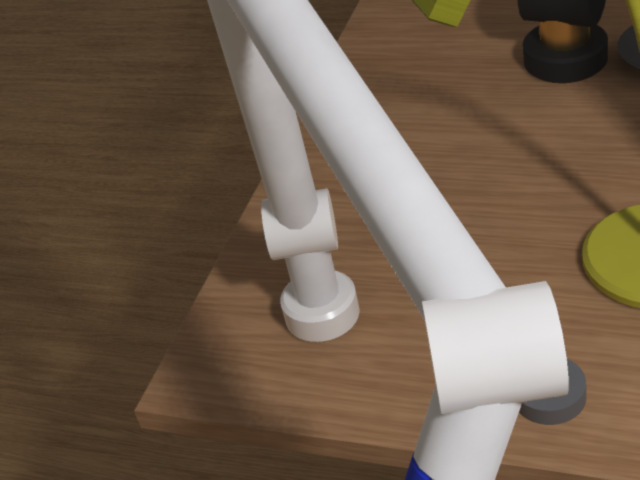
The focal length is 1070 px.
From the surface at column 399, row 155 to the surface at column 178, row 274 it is 201 cm.
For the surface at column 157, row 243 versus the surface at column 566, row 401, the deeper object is the surface at column 157, row 243.
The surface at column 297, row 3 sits 67 cm from the camera.
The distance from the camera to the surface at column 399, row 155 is 59 cm.
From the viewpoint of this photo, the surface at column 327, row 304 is 104 cm away.
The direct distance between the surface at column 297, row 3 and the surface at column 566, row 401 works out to 44 cm.
